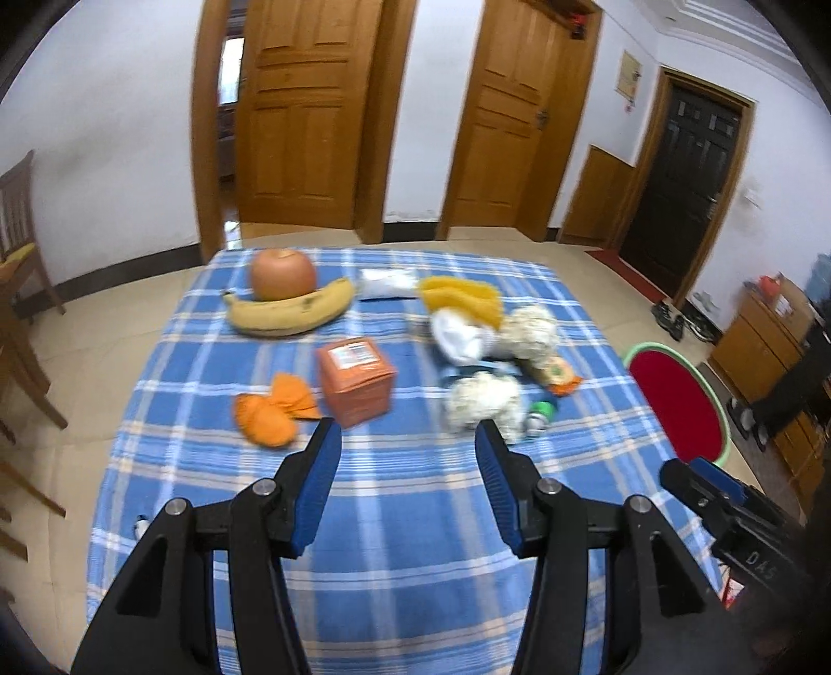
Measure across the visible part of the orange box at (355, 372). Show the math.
True size ≈ 6.2 cm
Edge pixels: (343, 340), (373, 417)
Apparent size = √((373 - 343)² + (417 - 340)²) = 83 px
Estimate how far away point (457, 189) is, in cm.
169.9
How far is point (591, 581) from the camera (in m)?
0.157
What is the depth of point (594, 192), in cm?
208.4
